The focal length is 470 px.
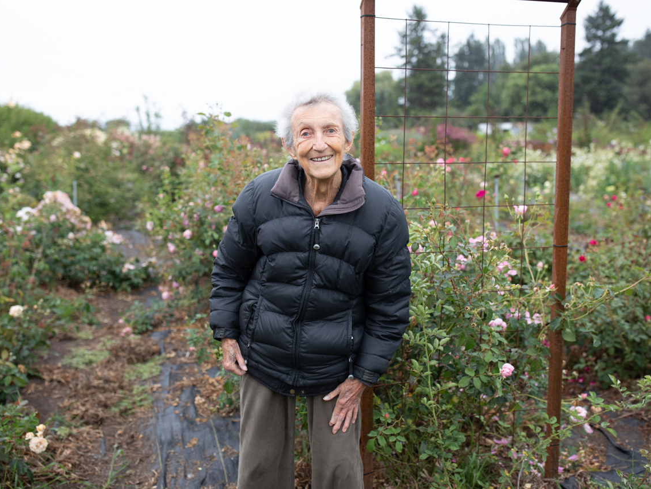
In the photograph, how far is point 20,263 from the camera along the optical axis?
3509 mm

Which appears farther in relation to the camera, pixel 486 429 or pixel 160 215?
pixel 160 215

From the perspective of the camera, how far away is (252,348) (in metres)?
1.55

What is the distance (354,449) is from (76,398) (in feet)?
6.64

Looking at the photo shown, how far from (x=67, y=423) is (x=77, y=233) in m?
2.74

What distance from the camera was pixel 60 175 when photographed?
6.52 m

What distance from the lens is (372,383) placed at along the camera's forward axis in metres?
1.52

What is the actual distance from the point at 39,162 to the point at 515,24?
23.0 ft

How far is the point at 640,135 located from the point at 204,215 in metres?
15.4

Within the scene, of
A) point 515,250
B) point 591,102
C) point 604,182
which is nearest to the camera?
point 515,250

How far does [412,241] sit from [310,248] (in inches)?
23.7

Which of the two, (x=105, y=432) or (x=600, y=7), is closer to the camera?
(x=105, y=432)

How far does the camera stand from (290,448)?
65.6 inches

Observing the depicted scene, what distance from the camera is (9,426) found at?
202 cm

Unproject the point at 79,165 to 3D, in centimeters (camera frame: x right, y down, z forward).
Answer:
(-383, -122, 736)

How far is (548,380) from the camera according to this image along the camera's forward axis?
1951mm

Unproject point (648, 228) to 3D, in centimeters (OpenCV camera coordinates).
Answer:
(271, -13, 395)

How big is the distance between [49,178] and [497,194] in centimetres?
547

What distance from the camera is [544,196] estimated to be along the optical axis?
5831mm

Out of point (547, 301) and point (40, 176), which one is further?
point (40, 176)

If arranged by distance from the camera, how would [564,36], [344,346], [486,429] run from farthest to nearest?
1. [486,429]
2. [564,36]
3. [344,346]

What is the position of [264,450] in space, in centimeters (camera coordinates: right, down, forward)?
(-21, 70, 160)

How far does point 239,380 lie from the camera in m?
2.05
